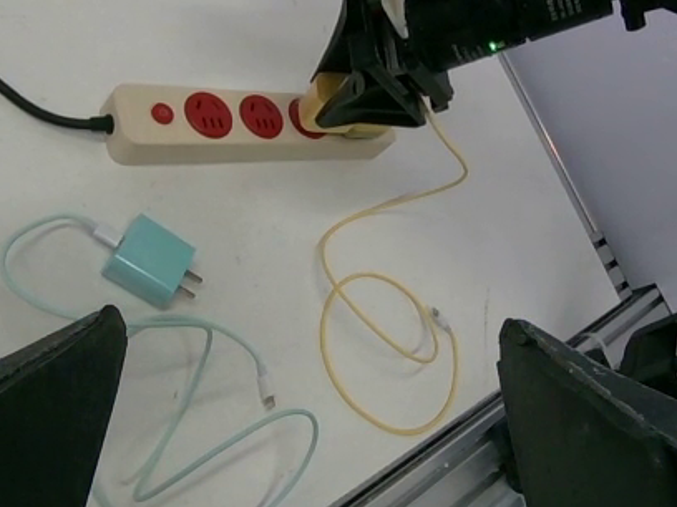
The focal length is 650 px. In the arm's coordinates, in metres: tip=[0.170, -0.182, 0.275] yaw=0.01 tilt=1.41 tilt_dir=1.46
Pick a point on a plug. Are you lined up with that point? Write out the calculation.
Plug: at (148, 264)
Where the gripper would land if lowered straight down: (30, 475)
Offset right in the picture ≈ 0.034 m
Offset up in the picture ≈ 0.125 m
Picture right, in the arm's axes = (cos(yaw), sin(yaw)) = (cos(0.01), sin(0.01)) = (1.000, 0.010)
Picture up, in the arm's axes = (-sin(yaw), cos(yaw)) = (-0.010, 1.000)
Move = offset right * picture right + offset up * picture up = 0.034 * (1.000, 0.010) + 0.125 * (-0.010, 1.000) = (0.033, 0.125) m
Target = tip + move = (0.170, -0.182) + (0.033, 0.125) = (0.203, -0.057) m
Distance to move = sqrt(0.033^2 + 0.125^2) = 0.129 m
Lined up (within 0.02 m)? 0.129 >= 0.02, so no
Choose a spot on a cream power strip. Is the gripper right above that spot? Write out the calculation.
Cream power strip: at (163, 123)
Where the gripper would land if lowered straight down: (30, 475)
Offset right in the picture ≈ 0.027 m
Offset up in the picture ≈ 0.226 m
Picture right, in the arm's axes = (cos(yaw), sin(yaw)) = (cos(0.01), sin(0.01)) = (1.000, 0.010)
Picture up, in the arm's axes = (-sin(yaw), cos(yaw)) = (-0.010, 1.000)
Move = offset right * picture right + offset up * picture up = 0.027 * (1.000, 0.010) + 0.226 * (-0.010, 1.000) = (0.025, 0.226) m
Target = tip + move = (0.170, -0.182) + (0.025, 0.226) = (0.195, 0.044) m
Distance to move = sqrt(0.025^2 + 0.226^2) = 0.227 m
Lined up (within 0.02 m)? 0.227 >= 0.02, so no
